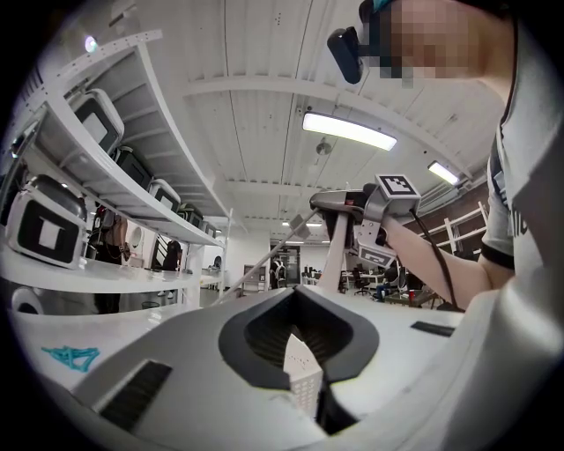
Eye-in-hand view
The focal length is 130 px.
What distance separates pixel x=356, y=151 from the camera? (in metres) Reply in plain English.
Answer: The depth of pixel x=356, y=151 is 1.79 meters.
Pixel x=220, y=244 from pixel x=372, y=190, distance? (in metres) Reply in plain English.
Answer: Measured in 3D, the distance from pixel x=220, y=244 to pixel x=372, y=190 is 1.66 meters.
Camera-to-pixel x=306, y=254 range? (in metres) Reply in plain English.
Answer: The camera is separated from pixel x=306, y=254 by 4.74 meters.
As seen in the photo, which lies farther from the camera: pixel x=372, y=190 or pixel x=220, y=244? Reply in plain English.
Answer: Given pixel x=372, y=190 and pixel x=220, y=244, the farther one from the lens is pixel x=220, y=244.
Length of the straight line joining pixel x=306, y=254 and pixel x=180, y=172? (in metres) Reply in plain English.
Answer: The direct distance between pixel x=306, y=254 and pixel x=180, y=172 works out to 4.44 meters.
need distance pixel x=266, y=187 to pixel x=356, y=151
(in metres) Reply in plain English.
Answer: As the crow flies, pixel x=266, y=187 to pixel x=356, y=151 is 1.78 meters.
Depth-wise, how much farther is pixel x=180, y=172 than pixel x=303, y=232? (in metres) Reply in plain English.
Answer: Relative to pixel x=303, y=232, pixel x=180, y=172 is further back by 0.62 meters.
